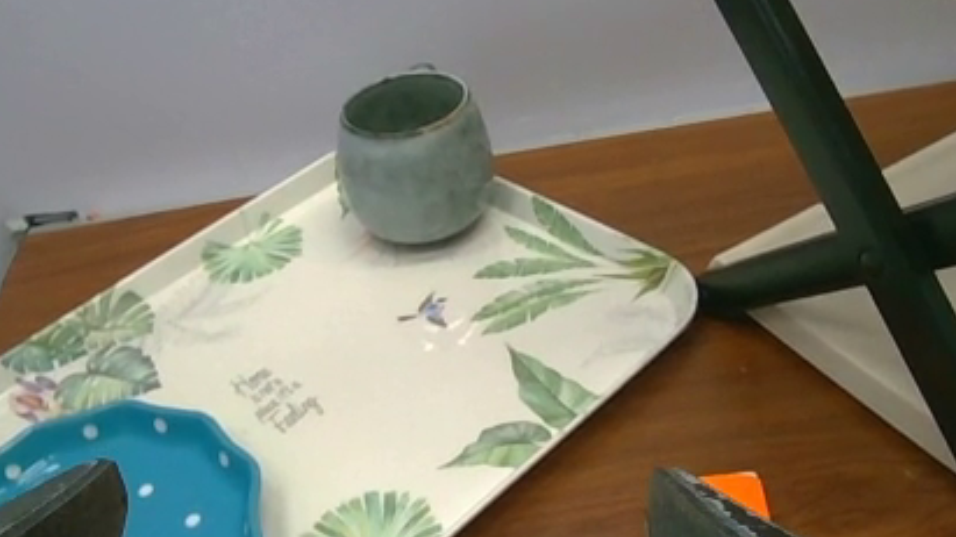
(1) Express, in the camera's frame, the shift needed to bring the round grey-green glazed mug seen at (412, 154) to the location of the leaf-printed white tray seen at (394, 382): left/right, up/down, forward/back.
A) 1.0 centimeters left / 13.0 centimeters up / 2.5 centimeters back
B) 1.0 centimeters left / 13.0 centimeters down / 2.5 centimeters back
Solution: B)
(2) Is the round grey-green glazed mug too wide to grasp if the fingers open to 20 centimeters?
A) No
B) Yes
Solution: A)
